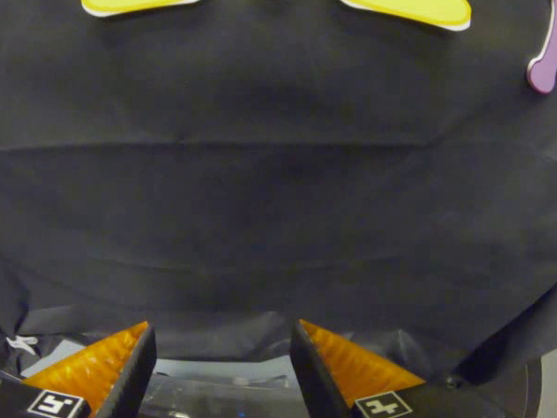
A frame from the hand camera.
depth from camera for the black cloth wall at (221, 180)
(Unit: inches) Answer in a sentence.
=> The picture puts the black cloth wall at (221, 180) at a depth of 14.0 inches.
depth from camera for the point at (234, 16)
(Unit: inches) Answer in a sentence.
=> The picture puts the point at (234, 16) at a depth of 8.5 inches.
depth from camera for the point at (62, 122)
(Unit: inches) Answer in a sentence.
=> The picture puts the point at (62, 122) at a depth of 10.6 inches.
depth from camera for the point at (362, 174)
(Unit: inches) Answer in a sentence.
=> The picture puts the point at (362, 174) at a depth of 14.4 inches.
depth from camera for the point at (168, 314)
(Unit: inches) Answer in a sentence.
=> The picture puts the point at (168, 314) at a depth of 21.4 inches.
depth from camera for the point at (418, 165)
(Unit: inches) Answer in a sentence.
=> The picture puts the point at (418, 165) at a depth of 14.4 inches.
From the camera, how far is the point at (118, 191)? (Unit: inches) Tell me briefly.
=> The point at (118, 191) is at a depth of 13.8 inches.
